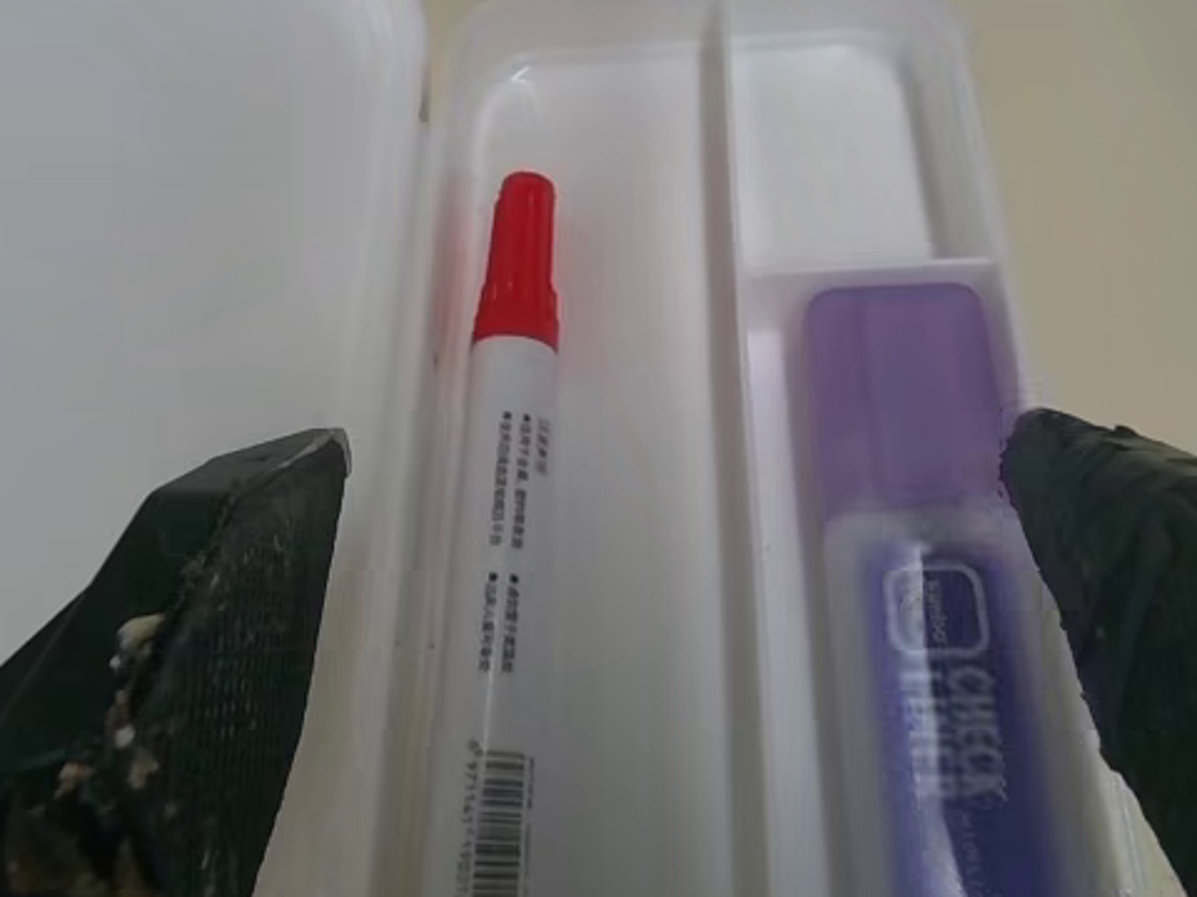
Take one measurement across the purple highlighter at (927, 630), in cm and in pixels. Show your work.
Physical size: about 2.4 cm
Endpoints: (832, 640), (1028, 621)
Size in the image = sqrt((1028 - 832)^2 + (640 - 621)^2) = 197 px
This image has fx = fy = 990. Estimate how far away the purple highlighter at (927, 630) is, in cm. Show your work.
Depth = focal length * physical size / size in the image = 990 * 2.4 / 197 = 12.1 cm
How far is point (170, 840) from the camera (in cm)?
6.2
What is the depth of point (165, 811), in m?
0.061
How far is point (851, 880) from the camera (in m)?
0.121
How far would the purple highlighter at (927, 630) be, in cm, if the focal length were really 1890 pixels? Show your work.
Depth = focal length * physical size / size in the image = 1890 * 2.4 / 197 = 23.0 cm
